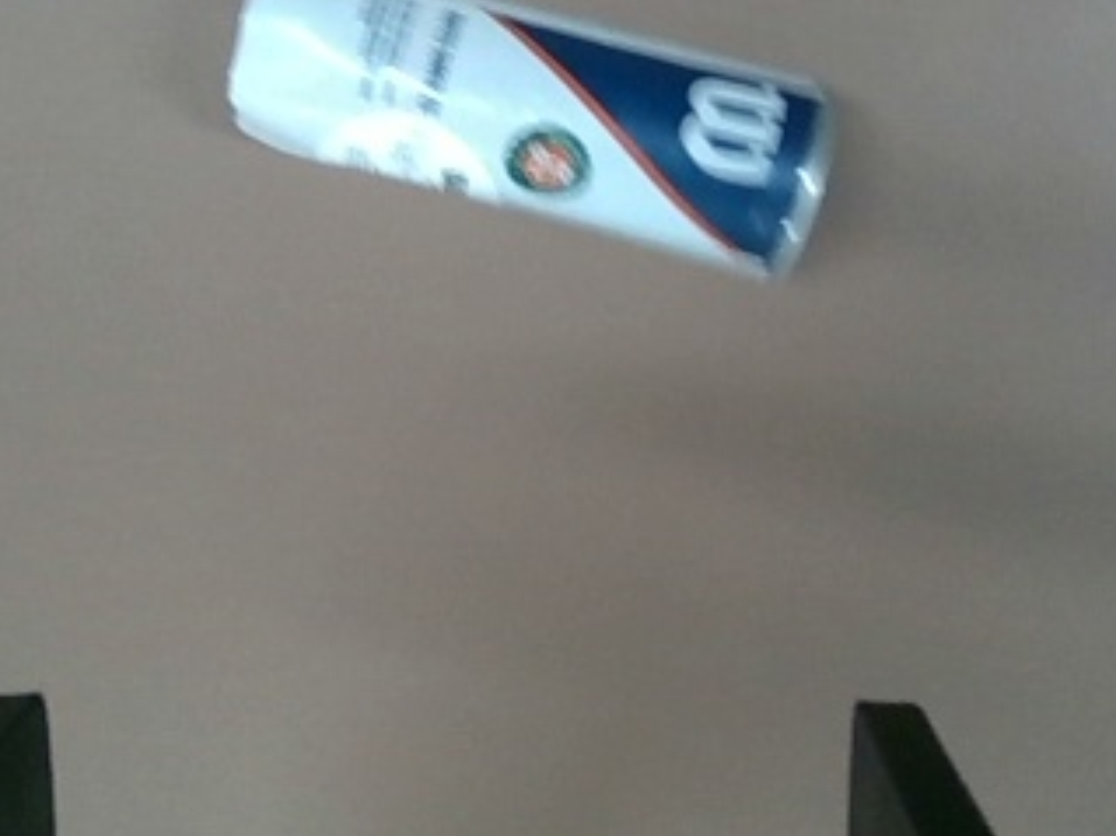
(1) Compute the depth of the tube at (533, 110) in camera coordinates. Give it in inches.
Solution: It's 18.7 in away.
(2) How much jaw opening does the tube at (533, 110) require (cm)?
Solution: Maybe 7.0 cm.
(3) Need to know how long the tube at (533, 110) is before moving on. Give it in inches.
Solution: It's about 8.4 in long.
